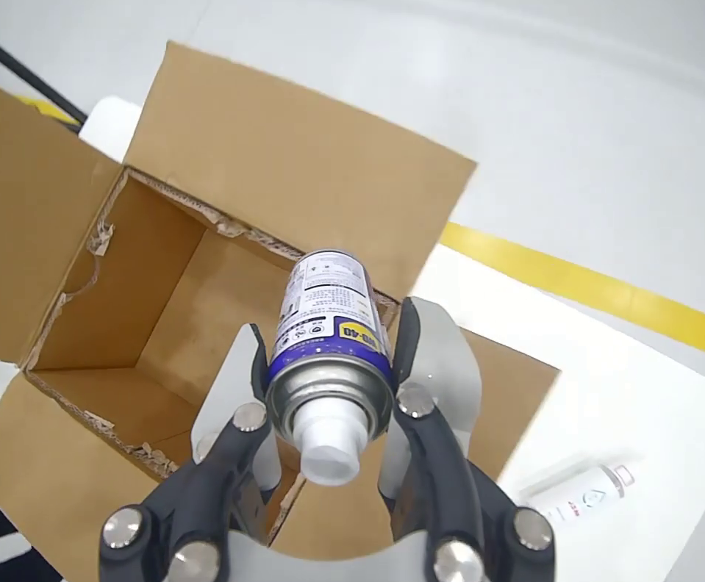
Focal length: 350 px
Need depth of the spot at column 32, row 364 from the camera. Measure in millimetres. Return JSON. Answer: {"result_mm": 325}
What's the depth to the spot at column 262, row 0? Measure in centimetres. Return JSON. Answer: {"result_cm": 127.9}
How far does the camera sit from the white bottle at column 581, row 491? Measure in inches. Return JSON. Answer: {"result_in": 13.7}
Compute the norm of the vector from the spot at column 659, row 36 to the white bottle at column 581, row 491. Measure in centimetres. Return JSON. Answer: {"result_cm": 143.5}
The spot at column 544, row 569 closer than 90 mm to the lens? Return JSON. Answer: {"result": true}
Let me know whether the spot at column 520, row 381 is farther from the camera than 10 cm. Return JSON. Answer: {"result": true}
